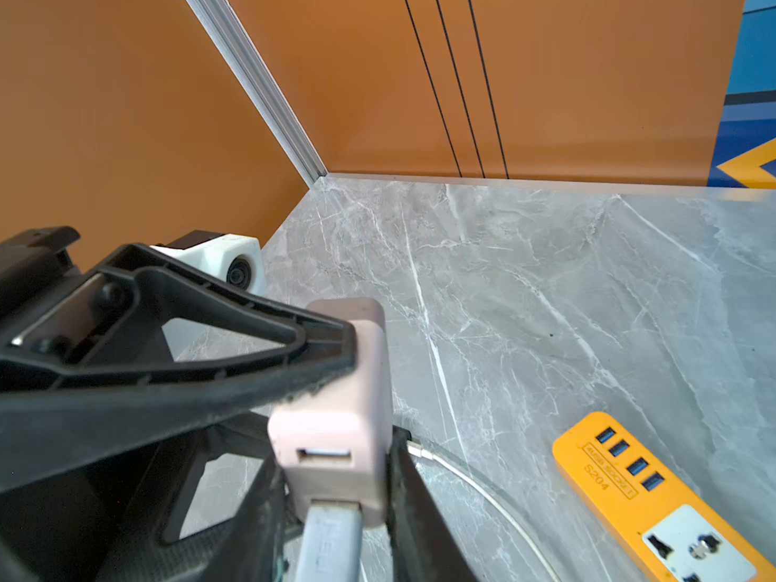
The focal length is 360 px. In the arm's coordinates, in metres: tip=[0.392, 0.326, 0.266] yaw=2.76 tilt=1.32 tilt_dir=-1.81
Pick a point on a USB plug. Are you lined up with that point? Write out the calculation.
USB plug: at (329, 544)
Going straight down, the gripper lands at: (340, 468)
Gap right in the picture ≈ 0.001 m
Gap up in the picture ≈ -0.017 m
Picture right, in the arm's axes = (cos(yaw), sin(yaw)) = (cos(2.76), sin(2.76)) = (-0.928, 0.372)
Picture up, in the arm's axes = (-sin(yaw), cos(yaw)) = (-0.372, -0.928)
Move = gap right × picture right + gap up × picture up = 0.001 × (-0.928, 0.372) + (-0.017) × (-0.372, -0.928) = (0.005, 0.016) m
Goal = tip + move = (0.392, 0.326) + (0.005, 0.016) = (0.397, 0.342) m
Length of the move = √(0.005² + 0.016²) = 0.017 m
Lined up (within 0.02 m)? 0.017 < 0.02, so yes
